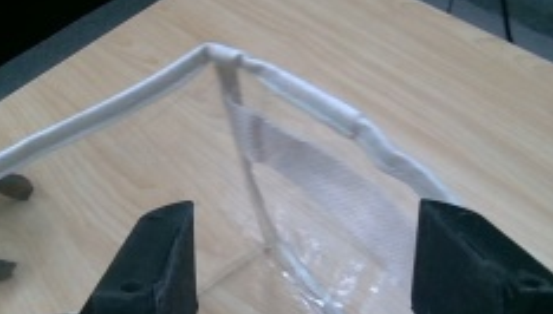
the surface at x=164, y=135/the surface at x=296, y=246 closer to camera: surface at x=296, y=246
depth reading for the surface at x=551, y=206 (mm): 394
est. distance the surface at x=164, y=135 to the surface at x=209, y=86 (mm): 73
camera range to the surface at x=490, y=291 (mm): 73
distance from the surface at x=242, y=43 to the surface at x=410, y=36 (mm): 171
the surface at x=209, y=86 depth value (mm): 519
